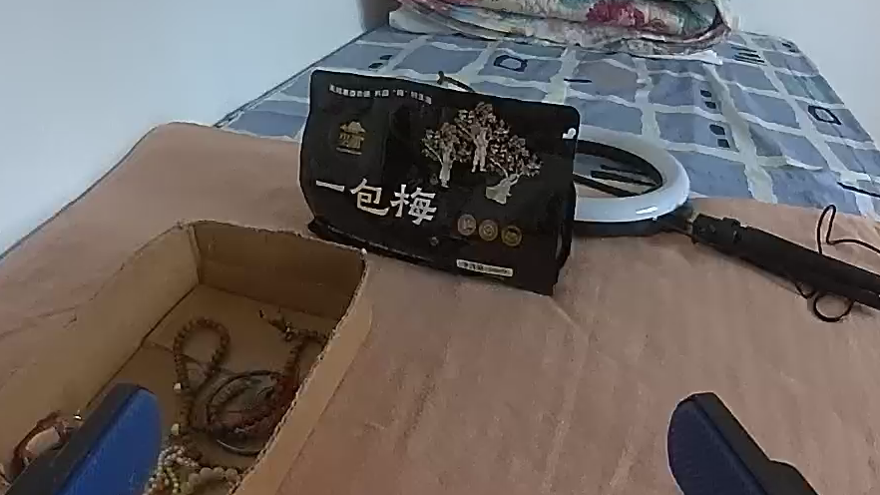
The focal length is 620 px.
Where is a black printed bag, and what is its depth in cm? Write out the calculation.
Location: (456, 180)
Edge pixels: (423, 262), (452, 88)
Span in the image = sqrt((452 - 423)**2 + (262 - 88)**2) = 176 px
Real span ~ 14.7 cm
Depth = focal length * real span / span in the image = 620 * 14.7 / 176 = 51.8 cm
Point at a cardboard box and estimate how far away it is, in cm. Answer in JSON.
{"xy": [245, 279], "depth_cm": 47.4}
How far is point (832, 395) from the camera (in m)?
0.360
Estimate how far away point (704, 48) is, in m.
1.104
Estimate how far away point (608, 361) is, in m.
0.416
